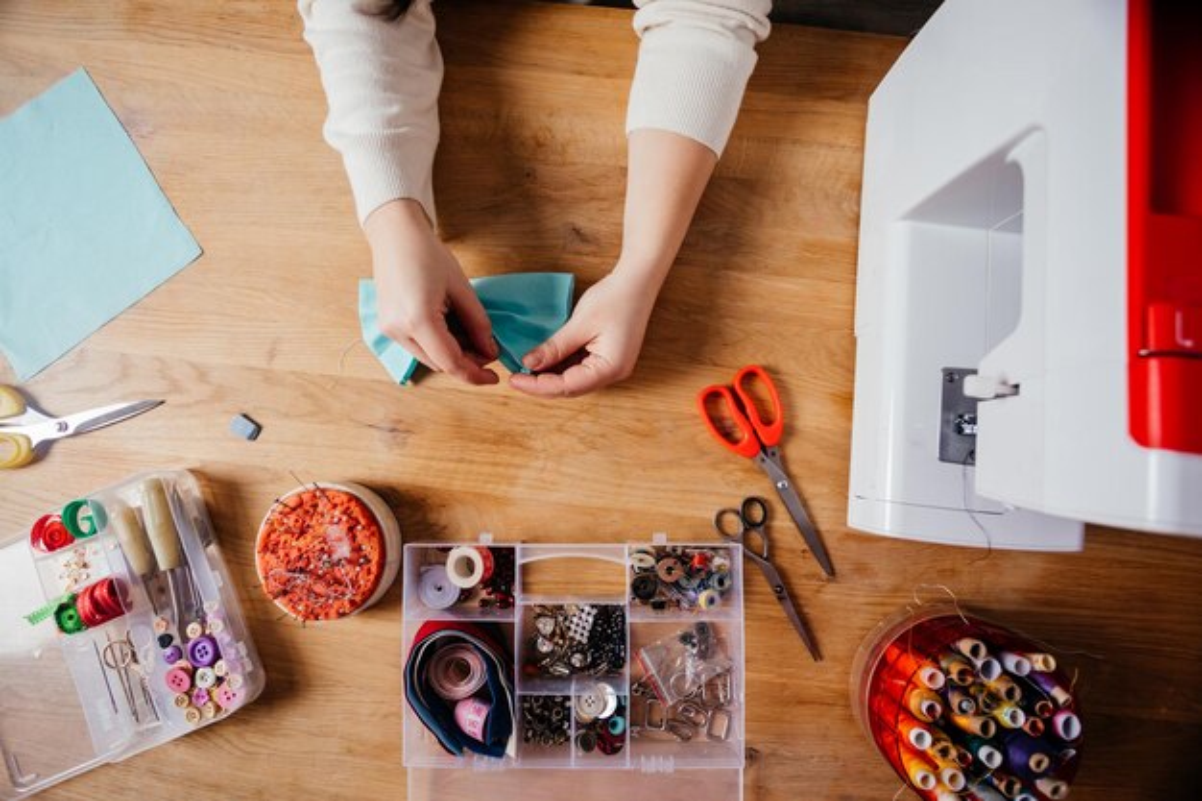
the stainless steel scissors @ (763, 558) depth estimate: 66.5 cm
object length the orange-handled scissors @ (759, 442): 17.3 cm
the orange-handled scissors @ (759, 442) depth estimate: 66.8 cm
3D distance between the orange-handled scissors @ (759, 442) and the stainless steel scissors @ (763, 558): 9.0 cm
